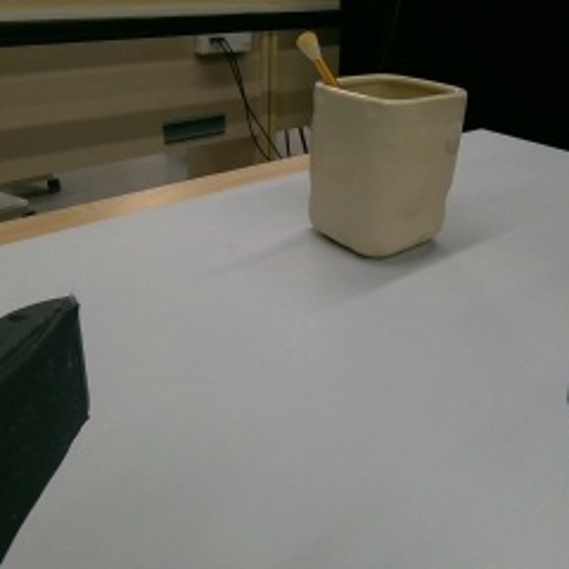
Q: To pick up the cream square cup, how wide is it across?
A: about 9.6 centimeters
